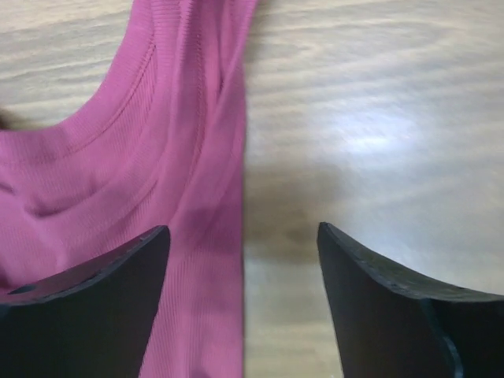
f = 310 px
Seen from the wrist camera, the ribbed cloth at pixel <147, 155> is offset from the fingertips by 53 millimetres left.
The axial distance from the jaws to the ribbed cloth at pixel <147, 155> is 45 millimetres.
